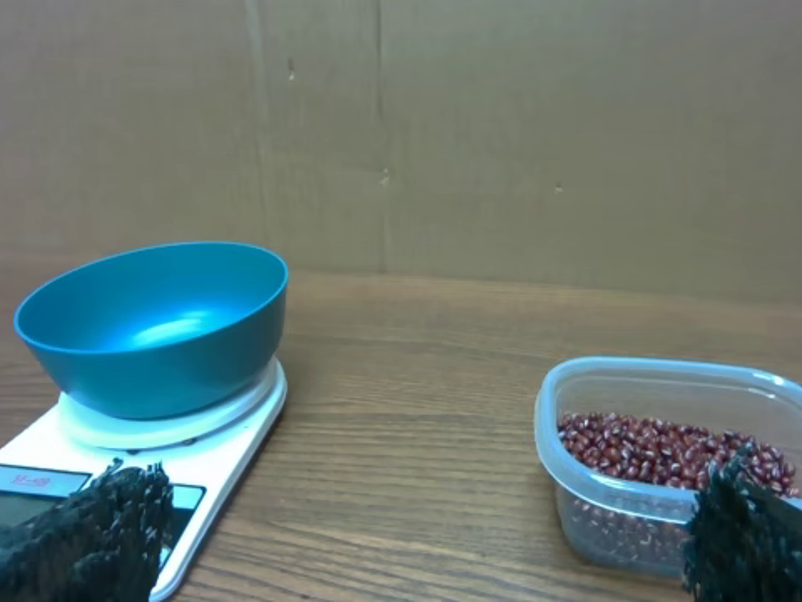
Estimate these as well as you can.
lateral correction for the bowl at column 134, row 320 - Left
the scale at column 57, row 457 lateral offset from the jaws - Left 23cm
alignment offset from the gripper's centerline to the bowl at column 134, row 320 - Left 24cm and down 12cm
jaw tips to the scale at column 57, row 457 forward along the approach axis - 19cm
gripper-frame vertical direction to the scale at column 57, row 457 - Down
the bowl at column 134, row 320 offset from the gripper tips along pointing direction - 30cm
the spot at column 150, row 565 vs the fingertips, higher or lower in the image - Lower
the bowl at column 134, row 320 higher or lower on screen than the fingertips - Higher
